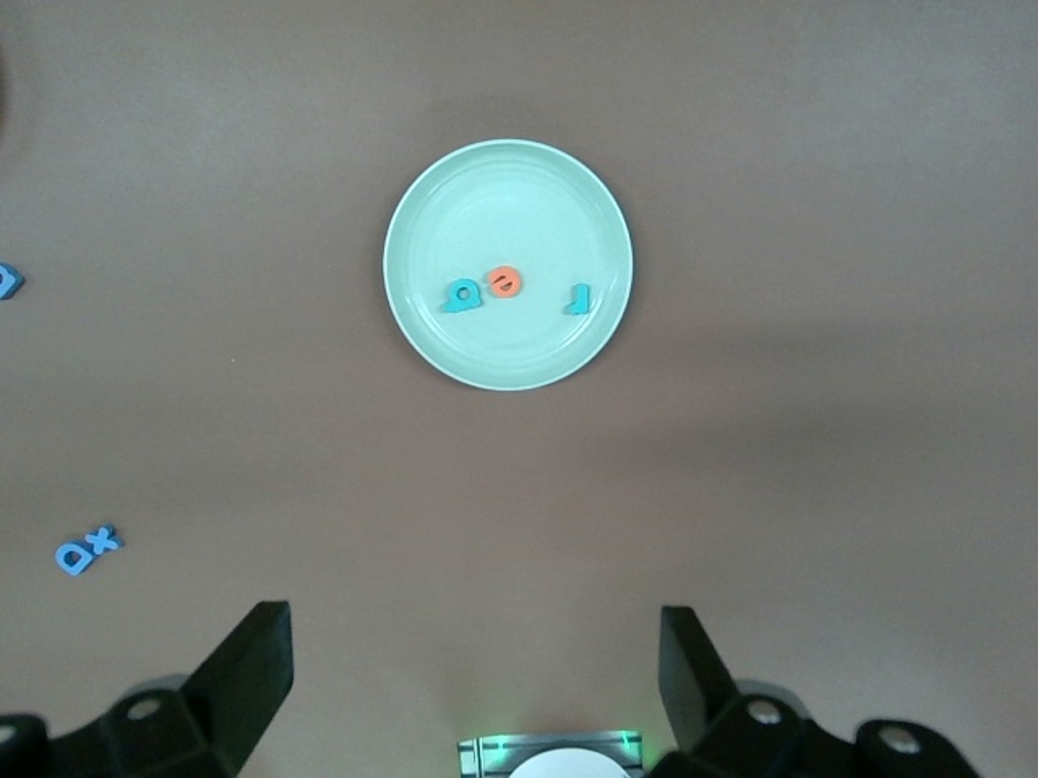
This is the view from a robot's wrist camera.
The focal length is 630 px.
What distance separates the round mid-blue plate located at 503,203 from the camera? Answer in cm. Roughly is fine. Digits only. 50
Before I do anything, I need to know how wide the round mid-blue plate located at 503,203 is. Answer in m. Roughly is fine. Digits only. 0.20
